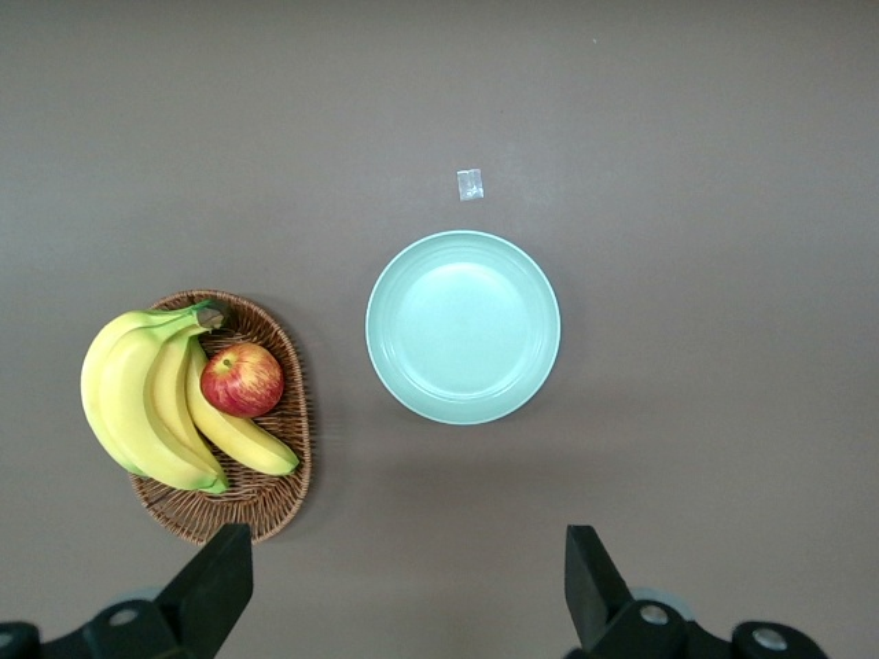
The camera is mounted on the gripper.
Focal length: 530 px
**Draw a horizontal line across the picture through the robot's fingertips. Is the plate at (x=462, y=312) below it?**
no

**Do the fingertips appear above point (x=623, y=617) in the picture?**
yes

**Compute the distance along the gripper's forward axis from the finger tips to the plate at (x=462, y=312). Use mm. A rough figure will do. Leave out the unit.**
398

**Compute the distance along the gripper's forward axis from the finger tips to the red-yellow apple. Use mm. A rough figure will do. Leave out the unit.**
347

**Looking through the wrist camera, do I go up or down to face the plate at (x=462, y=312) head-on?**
up

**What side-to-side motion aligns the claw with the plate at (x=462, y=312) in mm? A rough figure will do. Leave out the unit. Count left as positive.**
-29

